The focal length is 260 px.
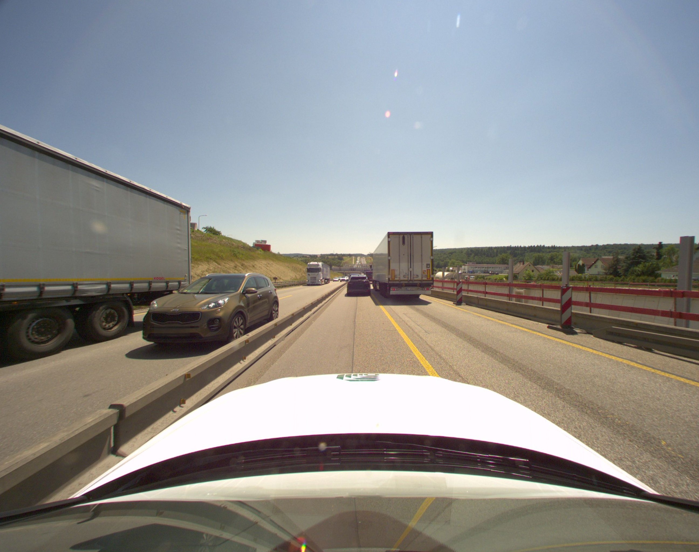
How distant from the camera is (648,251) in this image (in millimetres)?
73015

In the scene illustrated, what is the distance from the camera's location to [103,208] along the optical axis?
6093 millimetres

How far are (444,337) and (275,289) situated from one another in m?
5.46

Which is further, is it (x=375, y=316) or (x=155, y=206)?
(x=375, y=316)

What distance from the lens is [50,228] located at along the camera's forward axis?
5041 mm

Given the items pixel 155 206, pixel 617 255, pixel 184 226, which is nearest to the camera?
pixel 155 206

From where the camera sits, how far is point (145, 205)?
24.0 ft

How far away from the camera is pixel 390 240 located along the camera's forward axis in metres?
14.6

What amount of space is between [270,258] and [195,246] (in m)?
57.8

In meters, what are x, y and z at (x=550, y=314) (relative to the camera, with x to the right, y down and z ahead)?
(6.03, 1.21, 8.05)

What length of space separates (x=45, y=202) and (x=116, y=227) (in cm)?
151

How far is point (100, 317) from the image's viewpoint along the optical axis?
6.02 meters

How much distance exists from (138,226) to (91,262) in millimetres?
1640

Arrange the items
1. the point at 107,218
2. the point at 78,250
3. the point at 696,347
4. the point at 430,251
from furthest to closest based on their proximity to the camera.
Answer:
the point at 430,251, the point at 107,218, the point at 78,250, the point at 696,347

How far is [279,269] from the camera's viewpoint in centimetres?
5930

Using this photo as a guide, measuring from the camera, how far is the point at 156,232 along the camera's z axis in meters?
7.68

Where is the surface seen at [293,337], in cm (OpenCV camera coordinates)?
(-151, 154, 651)

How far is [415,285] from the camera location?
54.1 feet

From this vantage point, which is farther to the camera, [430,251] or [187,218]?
[430,251]

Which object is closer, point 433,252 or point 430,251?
point 433,252

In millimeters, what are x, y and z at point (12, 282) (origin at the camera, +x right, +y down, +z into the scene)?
(-5825, 139, 4452)

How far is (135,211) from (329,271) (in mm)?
51097

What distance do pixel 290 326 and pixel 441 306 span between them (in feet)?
27.0
